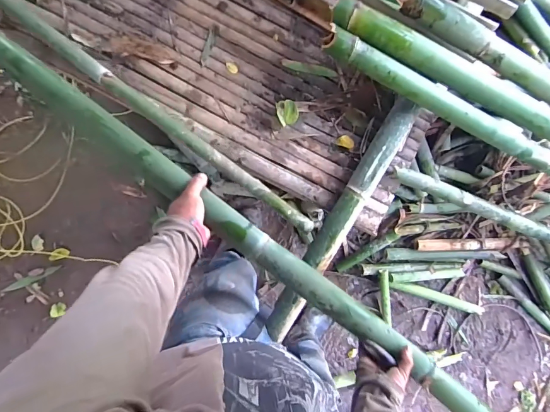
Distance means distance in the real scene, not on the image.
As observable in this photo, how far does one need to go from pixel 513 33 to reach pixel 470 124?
41.0 centimetres

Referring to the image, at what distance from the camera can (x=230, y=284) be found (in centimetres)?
80.0

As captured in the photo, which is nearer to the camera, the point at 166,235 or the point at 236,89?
the point at 166,235

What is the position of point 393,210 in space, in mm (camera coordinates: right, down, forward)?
(447, 18, 1342)

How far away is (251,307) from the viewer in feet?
2.425

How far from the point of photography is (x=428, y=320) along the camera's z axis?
4.681ft

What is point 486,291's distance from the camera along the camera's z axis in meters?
1.438

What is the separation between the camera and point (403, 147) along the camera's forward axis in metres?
0.880

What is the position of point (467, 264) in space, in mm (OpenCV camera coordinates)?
(769, 234, 1397)

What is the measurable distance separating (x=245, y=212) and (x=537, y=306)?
125.5cm

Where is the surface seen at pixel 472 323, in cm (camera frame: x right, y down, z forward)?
(80.6, 48.0, 142.1)

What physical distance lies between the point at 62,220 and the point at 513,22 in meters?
1.598

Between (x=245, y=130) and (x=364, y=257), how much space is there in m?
0.762

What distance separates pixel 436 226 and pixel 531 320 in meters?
0.594

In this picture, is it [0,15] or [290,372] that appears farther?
[0,15]

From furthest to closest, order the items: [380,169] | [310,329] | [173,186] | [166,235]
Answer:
[310,329]
[380,169]
[173,186]
[166,235]

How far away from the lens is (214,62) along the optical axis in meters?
0.896

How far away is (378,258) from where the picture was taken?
4.652ft

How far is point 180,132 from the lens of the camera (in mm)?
853

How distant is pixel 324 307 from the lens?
698mm

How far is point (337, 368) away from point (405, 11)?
124.4 centimetres

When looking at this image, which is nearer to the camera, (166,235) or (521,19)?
(166,235)

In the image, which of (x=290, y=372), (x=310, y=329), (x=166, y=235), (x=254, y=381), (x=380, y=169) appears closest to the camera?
(x=254, y=381)
